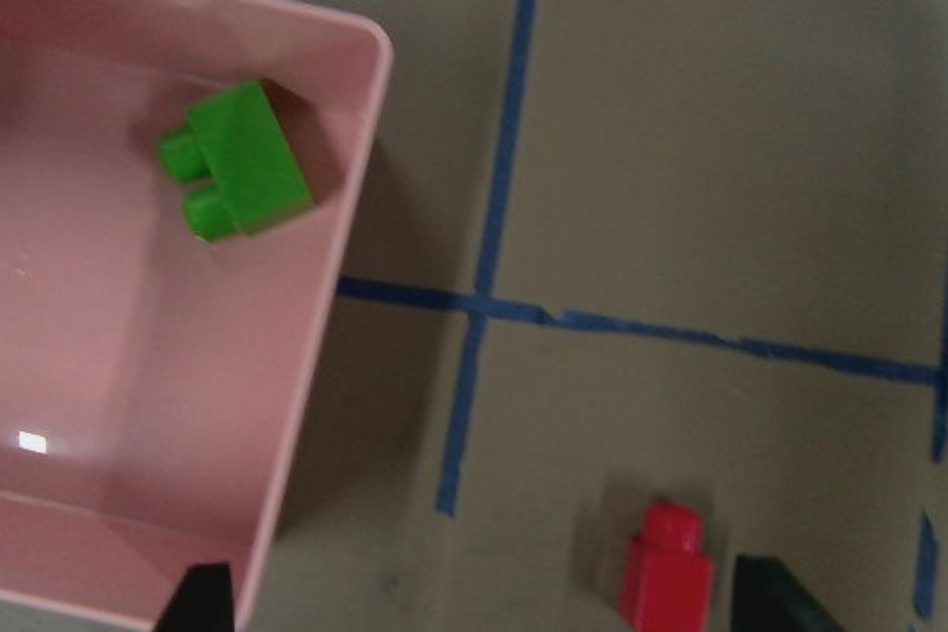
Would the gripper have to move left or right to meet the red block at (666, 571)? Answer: Relative to the gripper, the red block at (666, 571) is on the right.
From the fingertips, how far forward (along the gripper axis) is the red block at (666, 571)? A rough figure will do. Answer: Along where the gripper points, the separation between its tips and the red block at (666, 571) is 8 in.
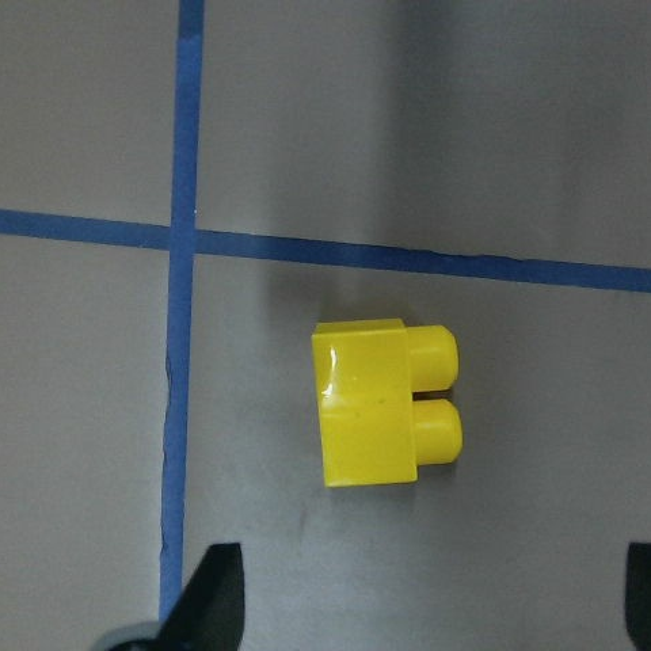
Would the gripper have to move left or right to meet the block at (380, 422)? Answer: Relative to the gripper, the block at (380, 422) is on the left.
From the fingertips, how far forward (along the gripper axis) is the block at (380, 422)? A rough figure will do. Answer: Along where the gripper points, the separation between its tips and the block at (380, 422) is 3 in.
